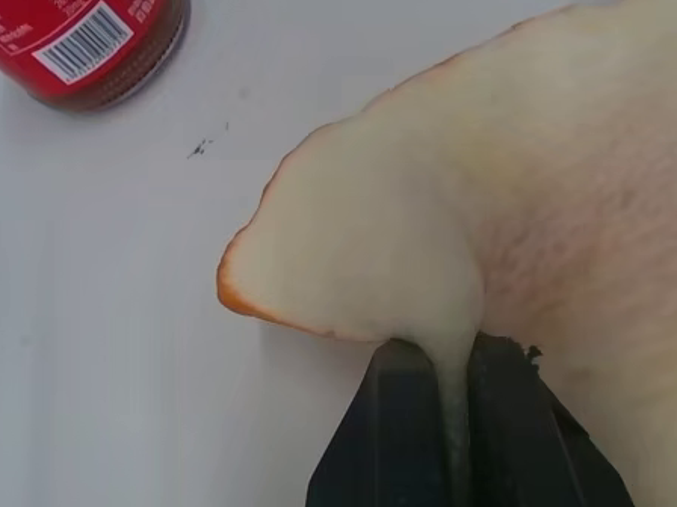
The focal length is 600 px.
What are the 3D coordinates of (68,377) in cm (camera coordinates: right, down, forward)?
(-6.3, 2.9, 14.2)

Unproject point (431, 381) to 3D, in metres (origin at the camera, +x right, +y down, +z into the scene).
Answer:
(0.012, 0.017, 0.078)

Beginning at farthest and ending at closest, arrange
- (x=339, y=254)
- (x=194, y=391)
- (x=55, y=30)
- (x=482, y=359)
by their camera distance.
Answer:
1. (x=55, y=30)
2. (x=194, y=391)
3. (x=339, y=254)
4. (x=482, y=359)

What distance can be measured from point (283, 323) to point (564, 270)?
0.157 feet

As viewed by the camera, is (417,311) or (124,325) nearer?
(417,311)

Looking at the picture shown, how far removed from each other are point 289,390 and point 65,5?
0.112 meters

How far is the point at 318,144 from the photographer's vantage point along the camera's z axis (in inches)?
4.45

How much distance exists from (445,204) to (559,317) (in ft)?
0.088

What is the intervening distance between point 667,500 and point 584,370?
0.83 inches

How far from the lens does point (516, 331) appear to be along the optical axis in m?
0.092

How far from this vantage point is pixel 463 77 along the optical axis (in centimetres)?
11.2

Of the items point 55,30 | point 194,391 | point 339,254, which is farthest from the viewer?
point 55,30

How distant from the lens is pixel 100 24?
162 millimetres

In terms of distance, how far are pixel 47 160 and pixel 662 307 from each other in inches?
6.61

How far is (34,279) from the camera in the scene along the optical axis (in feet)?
0.530

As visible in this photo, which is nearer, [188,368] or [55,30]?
[188,368]

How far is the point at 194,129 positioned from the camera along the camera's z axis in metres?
0.162

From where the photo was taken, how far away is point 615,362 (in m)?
0.084

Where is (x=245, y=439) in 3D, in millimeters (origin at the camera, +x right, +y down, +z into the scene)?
(-18, 36, 115)

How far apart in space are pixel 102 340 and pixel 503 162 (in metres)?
0.100

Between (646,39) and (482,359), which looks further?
(646,39)

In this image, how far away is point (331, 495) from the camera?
0.063 meters

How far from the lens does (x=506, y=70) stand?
112 mm
